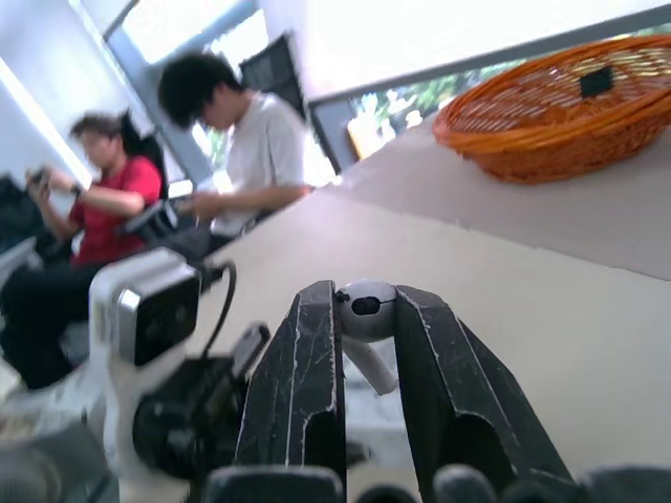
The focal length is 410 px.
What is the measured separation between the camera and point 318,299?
8.6 centimetres

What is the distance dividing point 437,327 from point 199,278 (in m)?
0.164

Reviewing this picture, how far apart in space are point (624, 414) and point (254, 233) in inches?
21.80

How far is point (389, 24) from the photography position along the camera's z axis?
97.0 cm

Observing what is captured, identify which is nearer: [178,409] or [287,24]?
[178,409]

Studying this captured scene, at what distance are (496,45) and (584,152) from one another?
0.570 m

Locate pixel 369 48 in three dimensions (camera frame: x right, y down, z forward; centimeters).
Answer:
(8.1, -53.0, 104.9)

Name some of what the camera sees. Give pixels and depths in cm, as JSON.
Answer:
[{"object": "smooth white earbud", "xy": [366, 308], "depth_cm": 9.2}]

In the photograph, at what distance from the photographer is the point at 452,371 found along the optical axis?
0.064 m

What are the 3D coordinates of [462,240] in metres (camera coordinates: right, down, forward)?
(0.118, -0.013, 0.388)

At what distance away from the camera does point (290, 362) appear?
66 millimetres

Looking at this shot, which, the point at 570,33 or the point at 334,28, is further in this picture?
the point at 334,28

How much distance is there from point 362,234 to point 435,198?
0.095 m

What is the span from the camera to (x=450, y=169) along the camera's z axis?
20.64 inches

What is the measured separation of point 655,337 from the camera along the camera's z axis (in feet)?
0.744

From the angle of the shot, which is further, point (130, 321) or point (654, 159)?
point (654, 159)

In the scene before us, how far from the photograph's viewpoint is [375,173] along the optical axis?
25.34 inches

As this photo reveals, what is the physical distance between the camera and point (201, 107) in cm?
116.8
